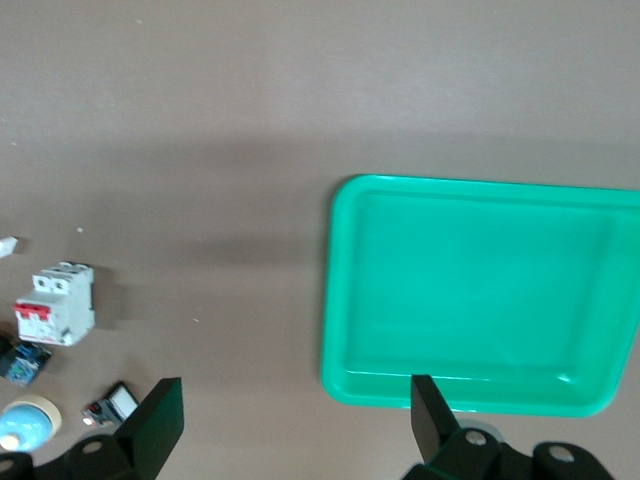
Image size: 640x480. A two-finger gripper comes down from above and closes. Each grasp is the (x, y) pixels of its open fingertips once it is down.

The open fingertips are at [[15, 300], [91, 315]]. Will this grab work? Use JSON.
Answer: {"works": true}

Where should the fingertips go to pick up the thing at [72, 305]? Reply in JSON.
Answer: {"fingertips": [[33, 270], [56, 348]]}

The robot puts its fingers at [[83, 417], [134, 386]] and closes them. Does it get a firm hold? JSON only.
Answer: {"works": true}

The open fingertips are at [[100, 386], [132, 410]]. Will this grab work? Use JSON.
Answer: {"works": true}

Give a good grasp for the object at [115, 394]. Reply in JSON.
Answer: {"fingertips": [[96, 391], [128, 418]]}

